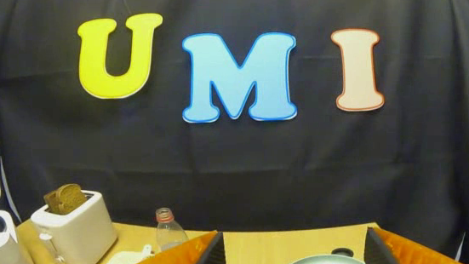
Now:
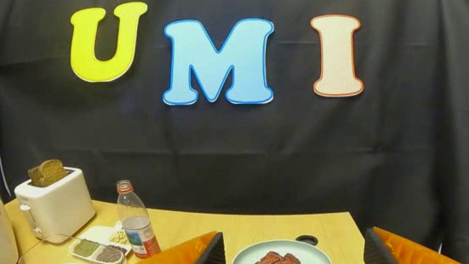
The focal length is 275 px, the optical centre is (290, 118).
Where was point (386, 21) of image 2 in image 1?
[403, 34]
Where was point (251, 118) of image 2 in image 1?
[274, 134]
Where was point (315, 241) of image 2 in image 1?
[349, 253]
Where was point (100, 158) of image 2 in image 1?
[114, 178]
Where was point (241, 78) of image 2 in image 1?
[264, 94]
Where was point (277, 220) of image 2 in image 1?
[307, 234]
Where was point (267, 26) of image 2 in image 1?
[289, 41]
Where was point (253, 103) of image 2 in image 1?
[276, 119]
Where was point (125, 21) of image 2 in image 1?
[139, 34]
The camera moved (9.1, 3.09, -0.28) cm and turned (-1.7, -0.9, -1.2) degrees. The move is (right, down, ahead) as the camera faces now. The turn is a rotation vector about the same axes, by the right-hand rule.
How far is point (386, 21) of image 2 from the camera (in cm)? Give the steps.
Match in image 1: (403, 34)
Lens distortion: too large to triangulate
Depth by eye ≈ 87.3 cm
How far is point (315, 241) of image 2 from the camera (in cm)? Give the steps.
Match in image 1: (349, 253)
Lens distortion: too large to triangulate
Depth by eye ≈ 58.8 cm
